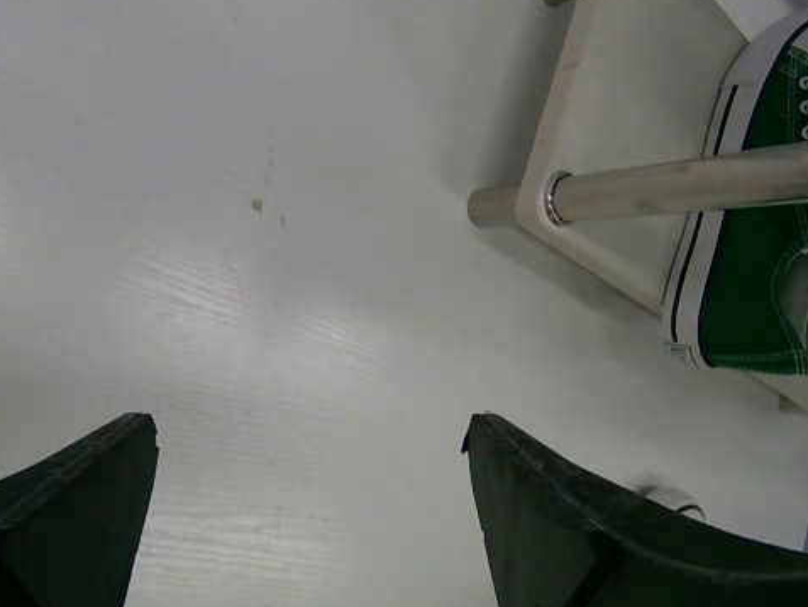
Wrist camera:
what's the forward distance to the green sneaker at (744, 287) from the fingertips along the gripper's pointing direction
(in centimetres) 20 centimetres
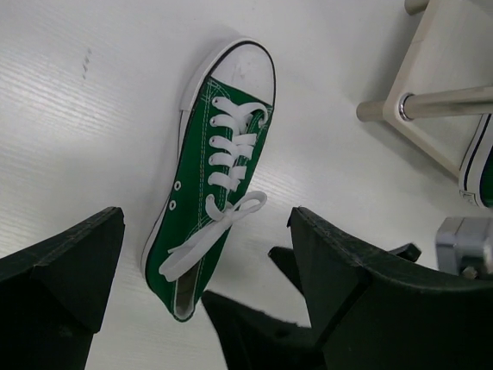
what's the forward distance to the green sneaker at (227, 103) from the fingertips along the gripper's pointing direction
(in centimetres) 17 centimetres
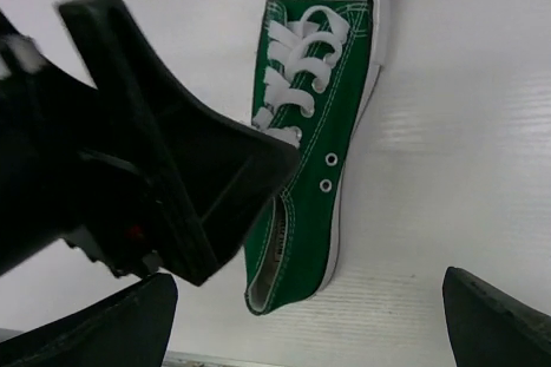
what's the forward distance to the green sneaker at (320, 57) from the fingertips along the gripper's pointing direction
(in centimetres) 19 centimetres
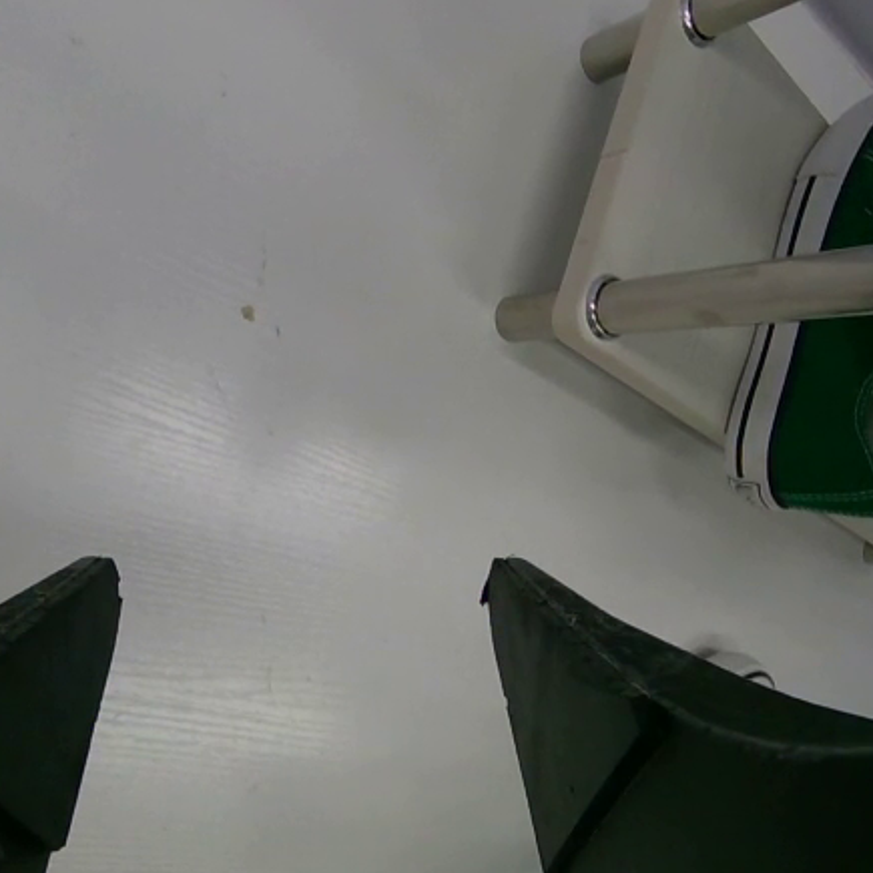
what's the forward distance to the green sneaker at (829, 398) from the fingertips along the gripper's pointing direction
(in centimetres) 21 centimetres
